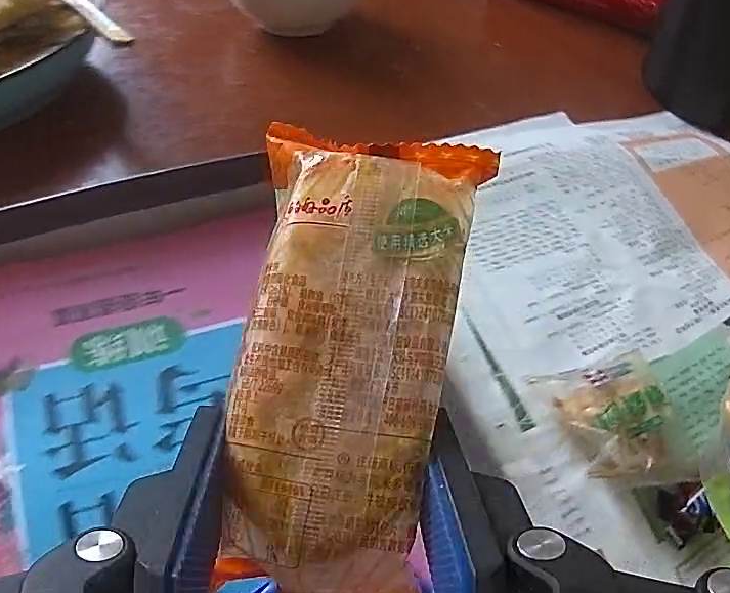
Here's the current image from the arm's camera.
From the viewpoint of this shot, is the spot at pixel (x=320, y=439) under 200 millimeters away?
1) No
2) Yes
2
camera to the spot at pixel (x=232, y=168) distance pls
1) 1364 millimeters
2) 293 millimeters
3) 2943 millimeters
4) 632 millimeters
2
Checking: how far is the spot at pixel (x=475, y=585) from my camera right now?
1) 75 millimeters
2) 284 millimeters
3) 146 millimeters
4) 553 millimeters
1
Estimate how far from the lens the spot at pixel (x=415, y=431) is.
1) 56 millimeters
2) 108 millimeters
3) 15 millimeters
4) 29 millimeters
2
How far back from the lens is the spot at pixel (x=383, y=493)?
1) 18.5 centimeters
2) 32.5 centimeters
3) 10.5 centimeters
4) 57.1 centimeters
3
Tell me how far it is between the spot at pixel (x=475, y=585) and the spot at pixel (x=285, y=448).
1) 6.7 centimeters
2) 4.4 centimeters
2
